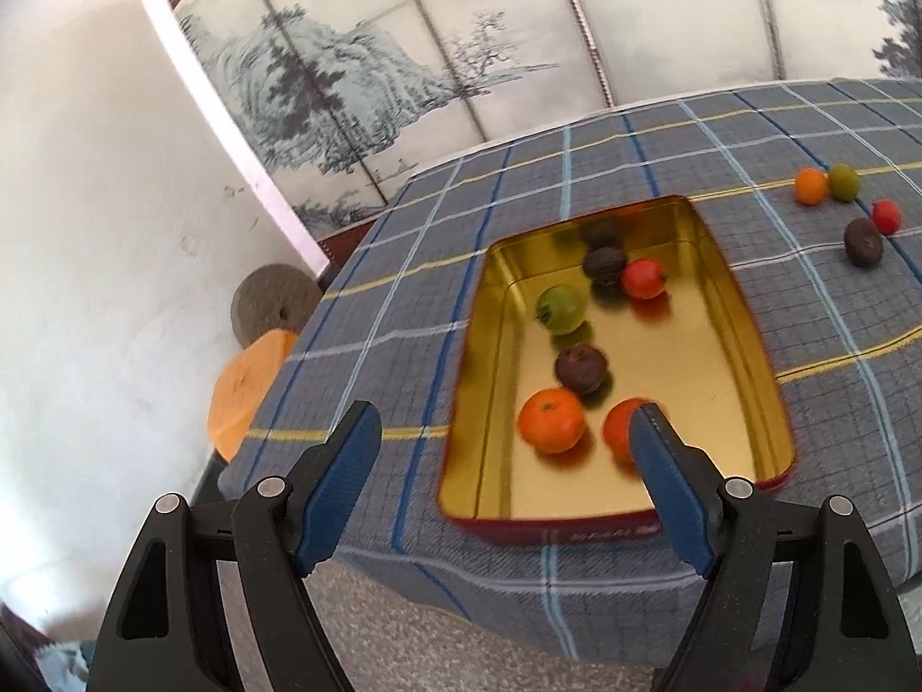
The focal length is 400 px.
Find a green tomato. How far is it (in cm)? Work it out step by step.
Position in the image: (560, 304)
Opposite edges: (543, 291), (578, 326)
Span in the image = sqrt((578 - 543)**2 + (326 - 291)**2) = 49 px
Physical span ~ 3.5 cm
Depth = focal length * physical span / span in the image = 400 * 3.5 / 49 = 28.6 cm
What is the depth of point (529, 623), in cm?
18.1
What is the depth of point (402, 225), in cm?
58.1
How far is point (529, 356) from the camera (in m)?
0.293
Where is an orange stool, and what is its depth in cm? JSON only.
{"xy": [246, 380], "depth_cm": 76.8}
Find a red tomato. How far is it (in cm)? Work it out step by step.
Position in the image: (642, 279)
Opposite edges: (636, 260), (649, 299)
Span in the image = sqrt((649 - 636)**2 + (299 - 260)**2) = 41 px
Physical span ~ 3.0 cm
Depth = focal length * physical span / span in the image = 400 * 3.0 / 41 = 29.3 cm
